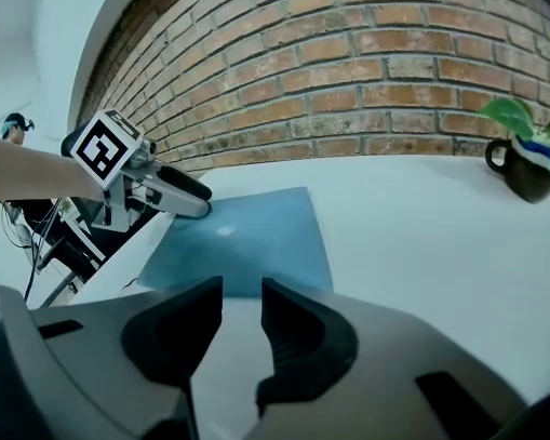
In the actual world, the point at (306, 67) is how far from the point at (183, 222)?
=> 42.0 cm
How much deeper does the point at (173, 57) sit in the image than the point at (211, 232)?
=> 9.7 cm
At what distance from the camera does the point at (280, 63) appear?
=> 28.7 cm
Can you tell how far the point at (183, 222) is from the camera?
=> 23.9 cm
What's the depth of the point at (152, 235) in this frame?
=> 23.4 cm
